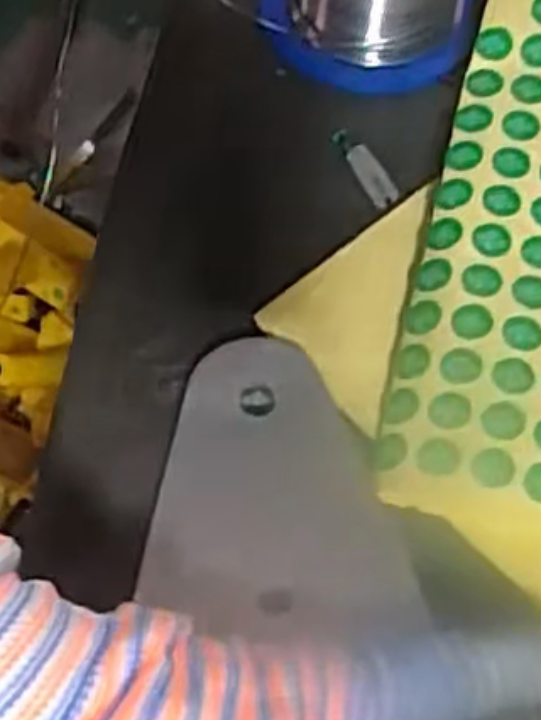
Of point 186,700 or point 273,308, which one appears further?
point 273,308

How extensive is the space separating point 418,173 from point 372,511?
104mm

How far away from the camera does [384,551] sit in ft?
0.79

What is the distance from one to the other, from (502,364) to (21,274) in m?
0.64

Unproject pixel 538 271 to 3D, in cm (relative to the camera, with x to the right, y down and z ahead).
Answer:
(6.5, -2.1, 27.2)

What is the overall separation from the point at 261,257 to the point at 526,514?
102 millimetres

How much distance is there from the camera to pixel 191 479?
250mm

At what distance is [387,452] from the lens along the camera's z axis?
0.25 meters

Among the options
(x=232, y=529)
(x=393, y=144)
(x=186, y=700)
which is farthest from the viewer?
(x=393, y=144)

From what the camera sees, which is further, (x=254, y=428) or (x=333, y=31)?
(x=333, y=31)

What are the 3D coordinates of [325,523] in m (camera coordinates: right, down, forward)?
(0.013, 0.038, 0.245)

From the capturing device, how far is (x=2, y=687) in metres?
0.17

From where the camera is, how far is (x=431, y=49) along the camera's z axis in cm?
32.2

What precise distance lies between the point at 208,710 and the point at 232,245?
15.2cm

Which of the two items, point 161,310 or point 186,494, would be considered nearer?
point 186,494

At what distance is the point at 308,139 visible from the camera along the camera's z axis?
1.031ft

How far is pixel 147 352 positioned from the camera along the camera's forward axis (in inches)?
11.00

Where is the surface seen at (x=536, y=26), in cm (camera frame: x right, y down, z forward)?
(7.1, -9.0, 30.6)

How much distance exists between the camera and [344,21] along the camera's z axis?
31.6 cm

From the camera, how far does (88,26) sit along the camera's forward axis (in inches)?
54.78

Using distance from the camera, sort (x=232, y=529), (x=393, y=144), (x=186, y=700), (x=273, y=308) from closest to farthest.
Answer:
1. (x=186, y=700)
2. (x=232, y=529)
3. (x=273, y=308)
4. (x=393, y=144)

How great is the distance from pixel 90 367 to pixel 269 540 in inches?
2.81
